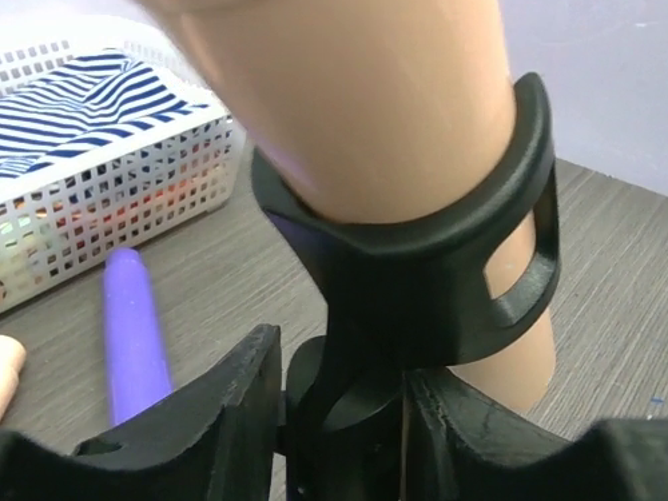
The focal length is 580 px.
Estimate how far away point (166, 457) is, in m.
0.067
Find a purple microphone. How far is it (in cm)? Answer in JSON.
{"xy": [142, 388], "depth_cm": 29.3}
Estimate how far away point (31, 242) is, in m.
0.351
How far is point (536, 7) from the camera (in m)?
0.549
